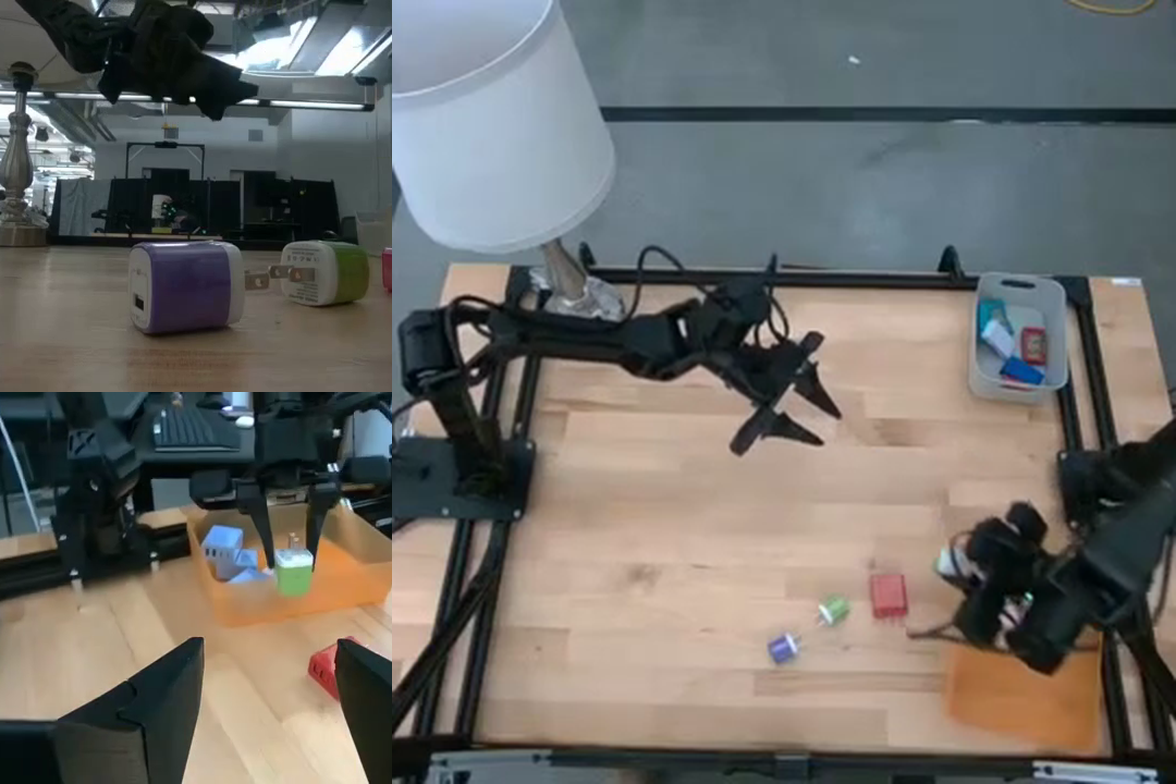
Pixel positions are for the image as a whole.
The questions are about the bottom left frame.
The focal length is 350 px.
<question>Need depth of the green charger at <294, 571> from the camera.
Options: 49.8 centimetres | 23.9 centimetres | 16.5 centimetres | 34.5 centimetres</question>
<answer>34.5 centimetres</answer>
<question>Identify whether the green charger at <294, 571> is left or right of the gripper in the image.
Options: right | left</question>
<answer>right</answer>
